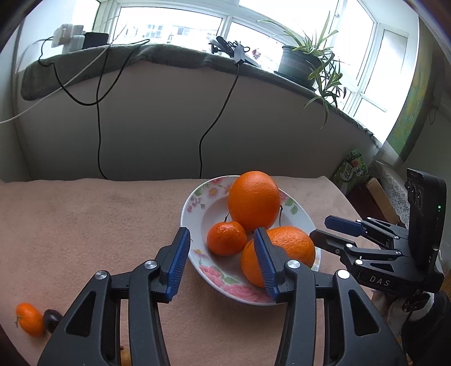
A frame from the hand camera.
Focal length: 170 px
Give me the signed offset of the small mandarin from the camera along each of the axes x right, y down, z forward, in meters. 0.005, 0.051, 0.164
